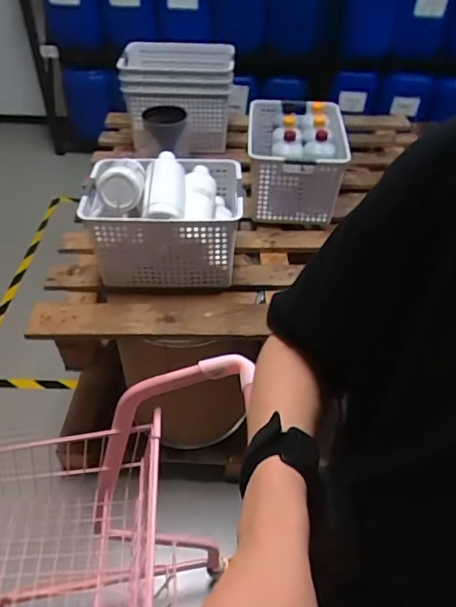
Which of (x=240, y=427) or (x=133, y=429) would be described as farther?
(x=240, y=427)

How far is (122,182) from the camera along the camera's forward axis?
1.00m

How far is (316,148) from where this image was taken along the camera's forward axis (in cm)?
129.6

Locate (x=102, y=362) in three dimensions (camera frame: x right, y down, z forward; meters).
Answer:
(-0.305, 0.144, 1.187)

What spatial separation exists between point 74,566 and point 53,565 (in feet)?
0.11

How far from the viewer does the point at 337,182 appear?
1.30m

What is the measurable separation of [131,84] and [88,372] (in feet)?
2.98

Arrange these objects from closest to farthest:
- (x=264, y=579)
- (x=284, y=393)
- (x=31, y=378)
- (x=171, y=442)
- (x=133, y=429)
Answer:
(x=264, y=579) → (x=284, y=393) → (x=133, y=429) → (x=171, y=442) → (x=31, y=378)

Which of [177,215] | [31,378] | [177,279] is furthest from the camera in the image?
[31,378]

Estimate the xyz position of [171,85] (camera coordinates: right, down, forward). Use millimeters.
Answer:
(-179, -685, 1532)

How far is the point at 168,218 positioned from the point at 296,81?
1.90 metres

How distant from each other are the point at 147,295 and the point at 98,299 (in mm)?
128

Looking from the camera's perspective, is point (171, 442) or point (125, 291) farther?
point (171, 442)

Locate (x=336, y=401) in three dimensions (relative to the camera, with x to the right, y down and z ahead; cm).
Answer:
(10.4, 9.3, 46.5)

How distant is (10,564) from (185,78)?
139.0cm

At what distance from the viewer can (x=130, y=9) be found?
2.51 metres

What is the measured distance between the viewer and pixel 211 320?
3.588 ft

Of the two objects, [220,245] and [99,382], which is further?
[99,382]

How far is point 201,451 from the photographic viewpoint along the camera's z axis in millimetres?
1454

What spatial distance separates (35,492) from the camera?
33.98 inches

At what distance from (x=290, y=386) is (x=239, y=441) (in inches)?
44.15

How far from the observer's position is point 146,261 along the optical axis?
3.614 feet

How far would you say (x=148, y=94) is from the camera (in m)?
1.52
